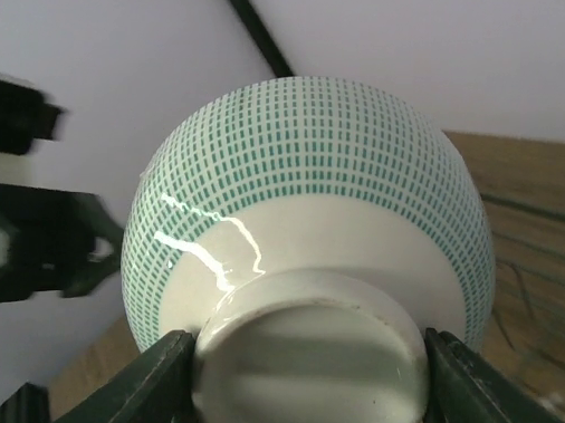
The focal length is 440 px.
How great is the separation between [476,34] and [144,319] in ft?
1.68

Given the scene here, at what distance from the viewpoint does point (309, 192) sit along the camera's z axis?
90mm

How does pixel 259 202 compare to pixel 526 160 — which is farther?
pixel 526 160

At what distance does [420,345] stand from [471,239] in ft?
0.11

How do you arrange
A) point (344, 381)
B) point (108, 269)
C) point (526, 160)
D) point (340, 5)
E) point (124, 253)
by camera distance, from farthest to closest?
point (340, 5) > point (526, 160) > point (108, 269) > point (124, 253) > point (344, 381)

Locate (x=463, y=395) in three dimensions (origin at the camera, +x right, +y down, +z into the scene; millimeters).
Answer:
(30, 31, 72)

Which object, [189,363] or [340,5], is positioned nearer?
[189,363]

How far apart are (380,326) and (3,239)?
185mm

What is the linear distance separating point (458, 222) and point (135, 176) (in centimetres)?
76.6

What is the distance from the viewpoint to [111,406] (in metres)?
0.06

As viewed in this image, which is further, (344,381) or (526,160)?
(526,160)

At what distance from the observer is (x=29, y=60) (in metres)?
0.68

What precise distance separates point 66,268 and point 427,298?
9.68 inches

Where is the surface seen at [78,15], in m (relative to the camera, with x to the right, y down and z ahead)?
(-0.324, -0.313, 0.696)

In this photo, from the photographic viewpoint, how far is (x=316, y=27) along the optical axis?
2.322 feet

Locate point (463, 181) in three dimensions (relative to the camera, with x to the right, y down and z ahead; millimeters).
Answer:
(45, -7, 104)

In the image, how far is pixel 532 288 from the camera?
396 millimetres

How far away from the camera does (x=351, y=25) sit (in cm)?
63.8

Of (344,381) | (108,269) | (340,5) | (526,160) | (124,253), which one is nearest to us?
(344,381)

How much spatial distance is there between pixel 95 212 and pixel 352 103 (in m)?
0.21

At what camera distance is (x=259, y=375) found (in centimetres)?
8.7

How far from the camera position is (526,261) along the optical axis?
420mm

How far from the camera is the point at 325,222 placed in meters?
0.09
